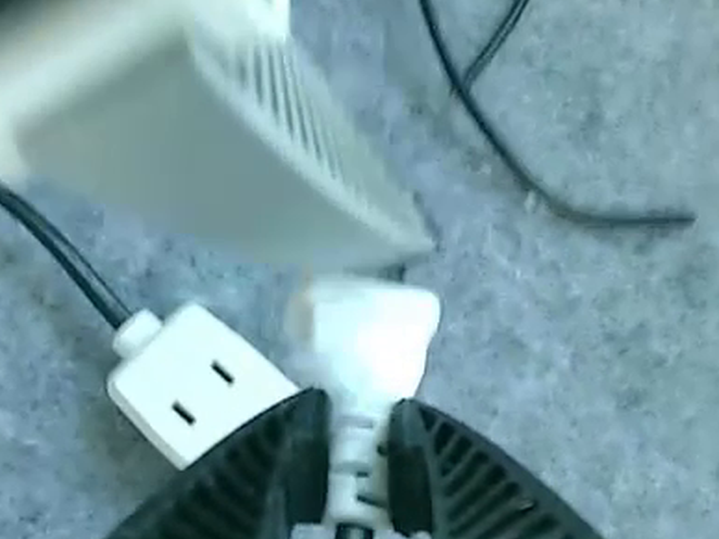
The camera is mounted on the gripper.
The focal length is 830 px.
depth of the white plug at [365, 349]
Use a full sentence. Relative to the camera, the white plug at [365, 349] sits at a depth of 13.3 centimeters.
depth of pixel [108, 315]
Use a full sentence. Relative to the camera, pixel [108, 315] sits at a depth of 20.5 centimeters.
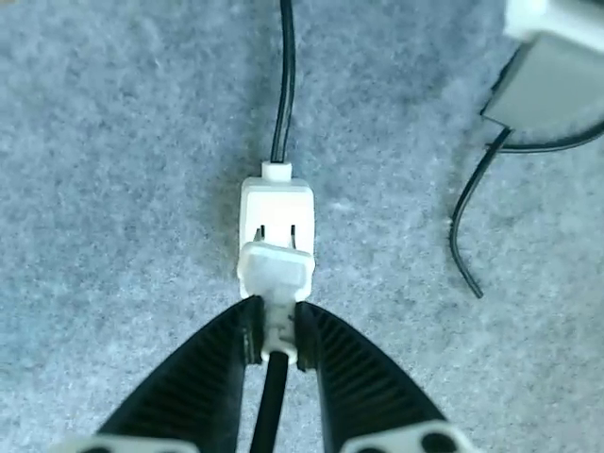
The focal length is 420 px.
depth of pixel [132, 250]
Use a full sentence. Relative to the camera, pixel [132, 250] sits at a depth of 17.9 centimeters.
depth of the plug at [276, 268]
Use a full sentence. Relative to the camera, the plug at [276, 268] sits at a depth of 13.2 centimeters.
